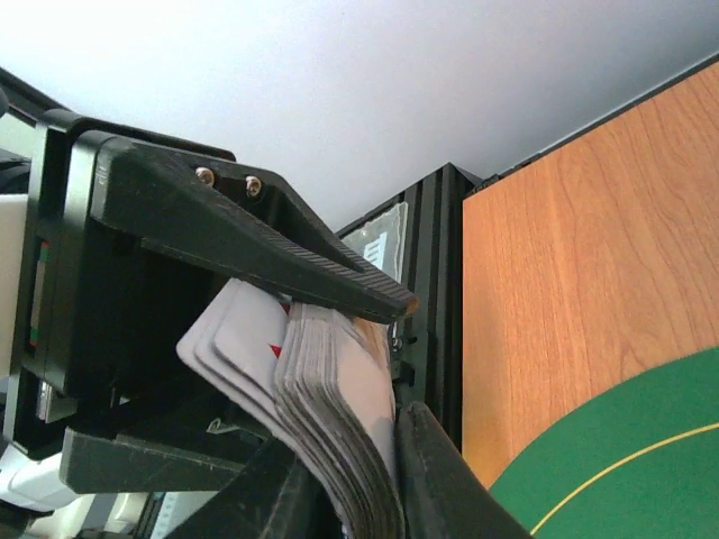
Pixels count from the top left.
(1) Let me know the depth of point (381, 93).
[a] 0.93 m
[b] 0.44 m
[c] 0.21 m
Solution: b
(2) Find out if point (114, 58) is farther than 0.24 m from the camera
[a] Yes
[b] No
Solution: a
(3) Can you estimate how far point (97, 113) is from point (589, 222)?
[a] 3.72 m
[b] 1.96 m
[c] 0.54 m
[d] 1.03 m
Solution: c
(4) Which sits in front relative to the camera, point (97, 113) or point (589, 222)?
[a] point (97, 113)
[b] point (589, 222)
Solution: b
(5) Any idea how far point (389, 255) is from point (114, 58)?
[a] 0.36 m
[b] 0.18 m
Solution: a
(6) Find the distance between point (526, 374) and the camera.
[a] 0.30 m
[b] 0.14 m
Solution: a
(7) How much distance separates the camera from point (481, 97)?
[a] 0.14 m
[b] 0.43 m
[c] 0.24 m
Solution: b
